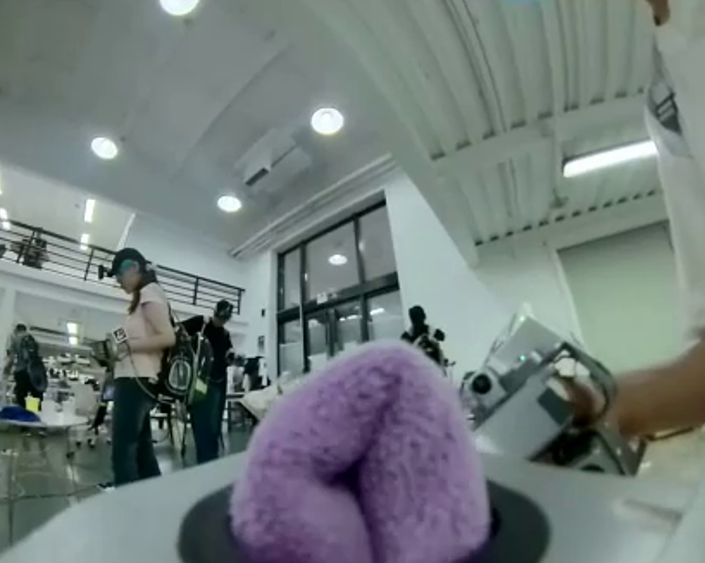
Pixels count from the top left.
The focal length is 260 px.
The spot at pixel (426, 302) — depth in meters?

4.05

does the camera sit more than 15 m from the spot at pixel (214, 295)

No.

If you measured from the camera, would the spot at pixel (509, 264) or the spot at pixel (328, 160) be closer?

spot at pixel (509, 264)

